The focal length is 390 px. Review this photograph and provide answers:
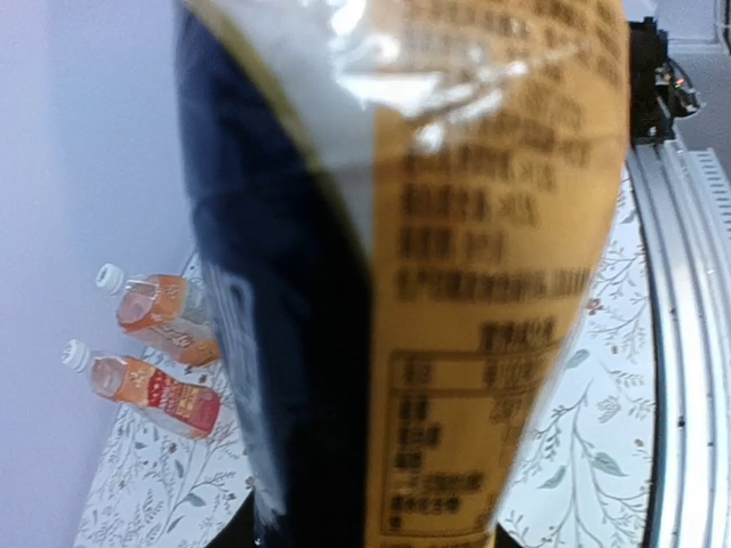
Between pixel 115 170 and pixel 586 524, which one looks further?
pixel 115 170

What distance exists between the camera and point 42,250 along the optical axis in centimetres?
45.3

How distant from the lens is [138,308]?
1.279 ft

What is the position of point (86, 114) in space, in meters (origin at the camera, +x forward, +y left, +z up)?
(0.505, 0.463, 0.259)

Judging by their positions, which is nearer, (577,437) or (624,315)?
(577,437)

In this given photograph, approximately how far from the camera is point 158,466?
1.421ft

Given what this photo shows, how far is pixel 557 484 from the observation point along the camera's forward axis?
0.831 ft

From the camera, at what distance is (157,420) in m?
0.37

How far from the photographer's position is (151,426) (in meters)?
0.48

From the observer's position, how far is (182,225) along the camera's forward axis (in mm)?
696

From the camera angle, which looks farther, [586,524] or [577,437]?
[577,437]

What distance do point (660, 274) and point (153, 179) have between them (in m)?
0.78

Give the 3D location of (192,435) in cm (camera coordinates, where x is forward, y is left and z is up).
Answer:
(40.7, 20.3, -19.9)

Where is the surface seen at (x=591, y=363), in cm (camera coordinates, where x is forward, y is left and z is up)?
(29.8, -20.3, -8.4)

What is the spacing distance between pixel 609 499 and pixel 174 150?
82.7 centimetres

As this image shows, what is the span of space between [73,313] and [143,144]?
32.5 centimetres

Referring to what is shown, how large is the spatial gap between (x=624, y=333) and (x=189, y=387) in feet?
1.47

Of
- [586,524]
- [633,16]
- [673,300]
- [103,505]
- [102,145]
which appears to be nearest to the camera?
[586,524]

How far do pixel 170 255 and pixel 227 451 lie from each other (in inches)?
16.20

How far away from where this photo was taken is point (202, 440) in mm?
430

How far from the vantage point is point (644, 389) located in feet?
0.85

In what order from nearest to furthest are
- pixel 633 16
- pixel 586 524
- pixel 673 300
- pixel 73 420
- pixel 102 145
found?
1. pixel 586 524
2. pixel 673 300
3. pixel 633 16
4. pixel 73 420
5. pixel 102 145

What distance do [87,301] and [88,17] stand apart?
0.51 m
